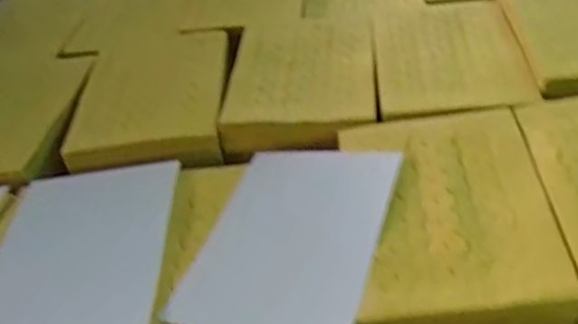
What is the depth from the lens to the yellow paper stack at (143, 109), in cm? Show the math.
Opposite edges: (60, 152), (221, 152)
True size across the view ≈ 14.5 cm
Apparent size = 221 - 60 = 161 px
Focal length ≈ 620 px
Distance = focal length × true size / apparent size = 620 × 14.5 / 161 = 55.8 cm
